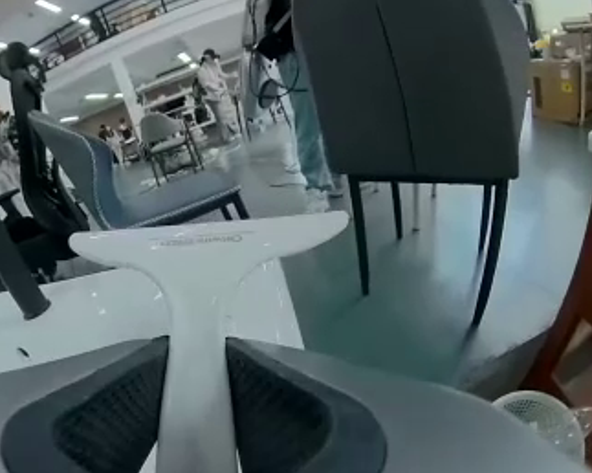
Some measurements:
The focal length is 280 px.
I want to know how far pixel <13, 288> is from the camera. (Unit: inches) 9.4 inches, roughly.
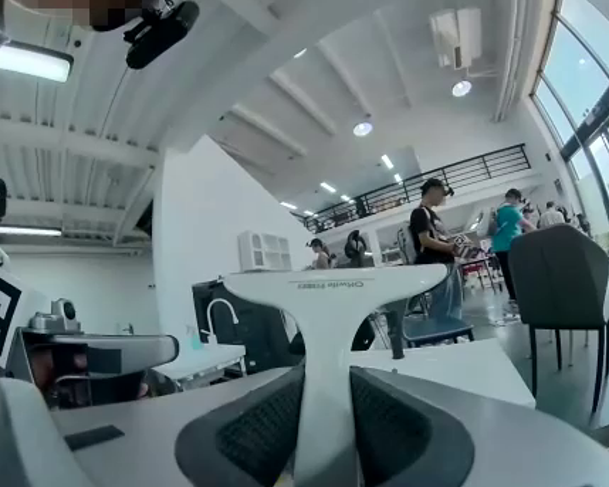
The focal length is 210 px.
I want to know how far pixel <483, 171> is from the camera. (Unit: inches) 164.5 inches, roughly.
